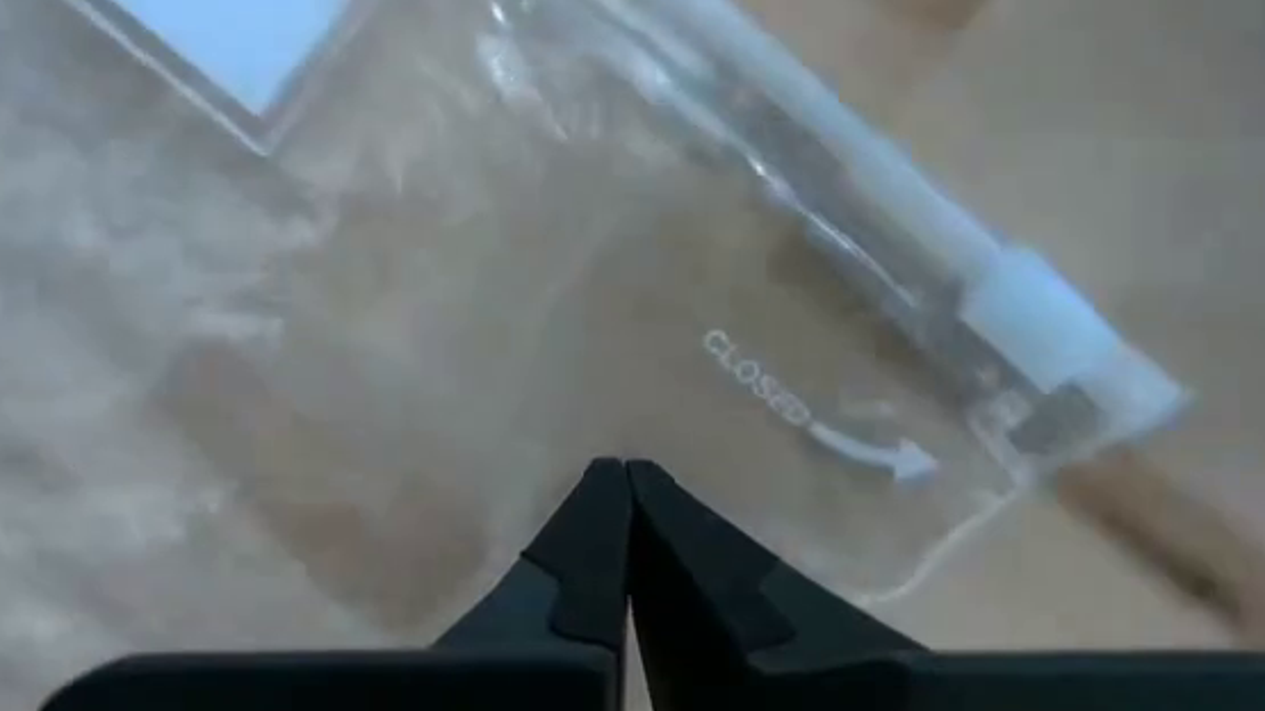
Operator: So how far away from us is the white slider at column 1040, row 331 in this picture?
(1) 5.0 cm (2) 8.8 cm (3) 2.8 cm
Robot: (2)
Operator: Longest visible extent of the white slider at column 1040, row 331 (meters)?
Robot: 0.017 m
